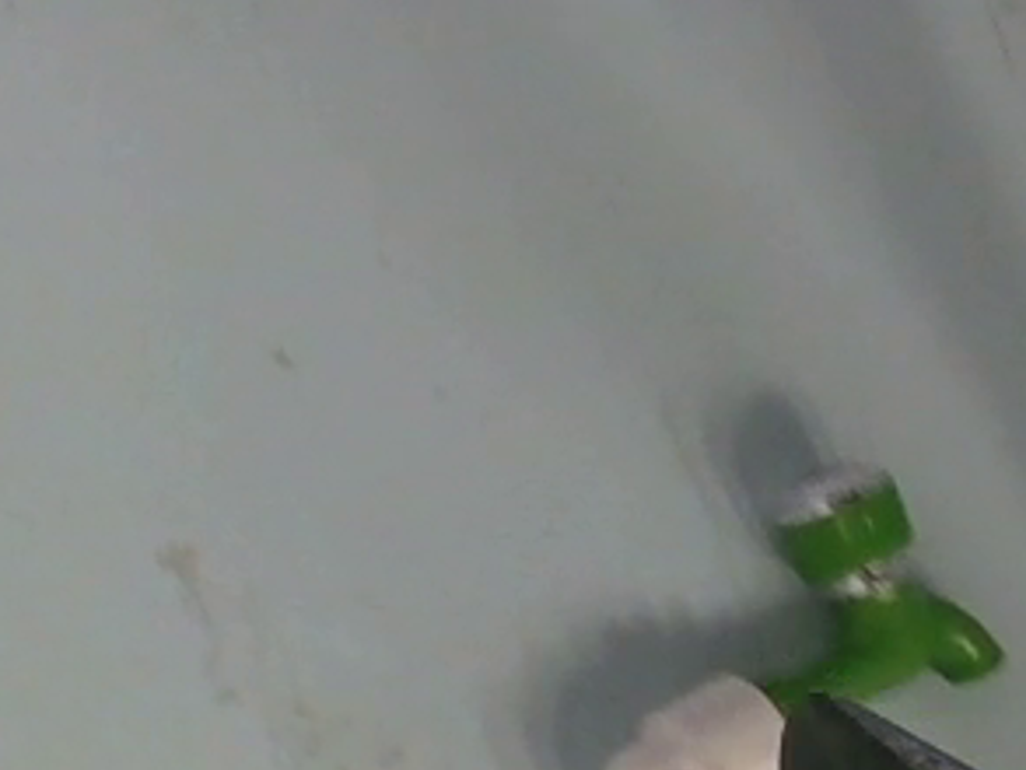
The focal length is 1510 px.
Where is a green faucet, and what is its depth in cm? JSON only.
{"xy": [908, 635], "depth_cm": 46.8}
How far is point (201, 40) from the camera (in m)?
0.472
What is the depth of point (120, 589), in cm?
43.1
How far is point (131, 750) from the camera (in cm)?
42.2
